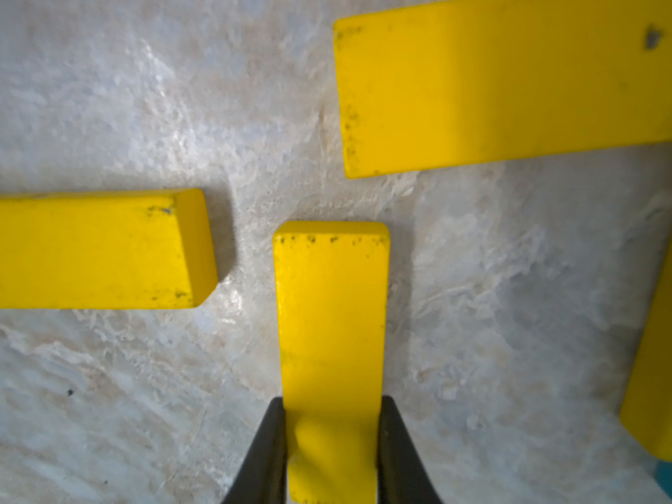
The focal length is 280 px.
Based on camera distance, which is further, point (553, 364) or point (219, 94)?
point (553, 364)

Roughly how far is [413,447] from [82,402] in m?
0.126

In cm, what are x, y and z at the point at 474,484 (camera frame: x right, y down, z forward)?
(5.6, 8.8, 11.5)

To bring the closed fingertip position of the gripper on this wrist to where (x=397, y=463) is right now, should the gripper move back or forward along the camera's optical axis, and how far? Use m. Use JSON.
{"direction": "back", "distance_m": 0.029}

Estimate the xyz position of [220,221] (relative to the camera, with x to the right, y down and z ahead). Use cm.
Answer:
(-3.5, -0.9, 8.6)

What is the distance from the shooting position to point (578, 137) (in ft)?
0.205

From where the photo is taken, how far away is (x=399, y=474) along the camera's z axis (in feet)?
0.208

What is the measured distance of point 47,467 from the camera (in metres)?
0.124

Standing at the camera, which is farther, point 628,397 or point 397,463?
point 628,397

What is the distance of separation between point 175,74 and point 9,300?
76mm

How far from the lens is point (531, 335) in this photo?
9.3cm

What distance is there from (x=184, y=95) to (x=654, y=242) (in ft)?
0.451

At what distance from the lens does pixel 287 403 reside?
82 millimetres

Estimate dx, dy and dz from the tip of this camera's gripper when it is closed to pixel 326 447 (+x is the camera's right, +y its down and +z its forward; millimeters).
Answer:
(-3, 5, -9)

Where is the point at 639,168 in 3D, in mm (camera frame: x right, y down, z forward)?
(81, -21, 76)

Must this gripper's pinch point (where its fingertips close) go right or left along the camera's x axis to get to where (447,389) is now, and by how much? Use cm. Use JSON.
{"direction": "right", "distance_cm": 3.9}

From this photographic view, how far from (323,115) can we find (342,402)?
0.245 feet

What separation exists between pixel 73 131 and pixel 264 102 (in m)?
0.055

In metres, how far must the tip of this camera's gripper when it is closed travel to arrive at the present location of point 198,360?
0.053

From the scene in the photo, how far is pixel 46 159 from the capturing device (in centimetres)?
8.2

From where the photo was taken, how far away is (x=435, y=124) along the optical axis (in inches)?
2.49

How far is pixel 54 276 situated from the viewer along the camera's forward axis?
7.7cm

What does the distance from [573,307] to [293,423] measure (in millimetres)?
93

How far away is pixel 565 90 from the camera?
60 millimetres
